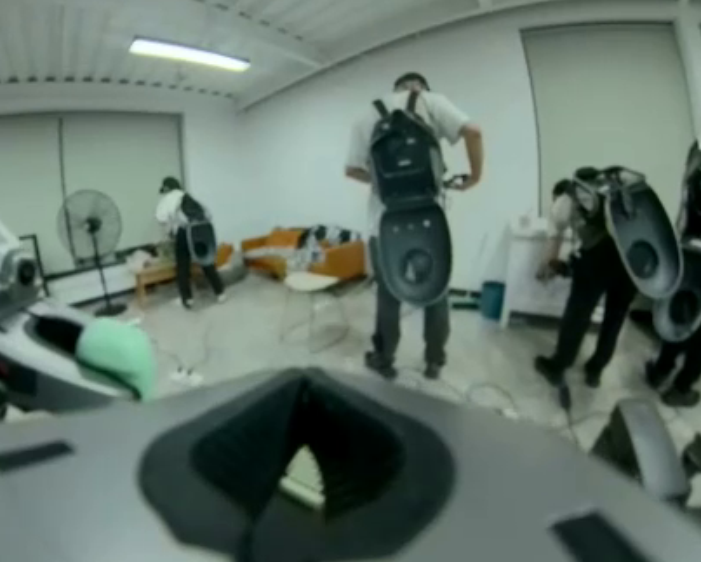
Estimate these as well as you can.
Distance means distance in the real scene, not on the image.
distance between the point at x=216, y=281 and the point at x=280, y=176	191.2 cm
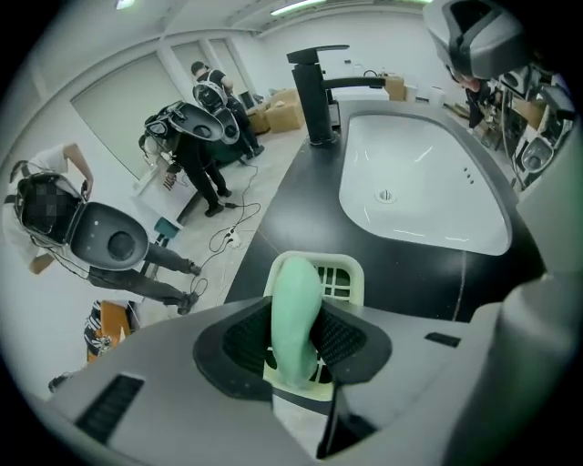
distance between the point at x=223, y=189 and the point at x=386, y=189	175.1 cm
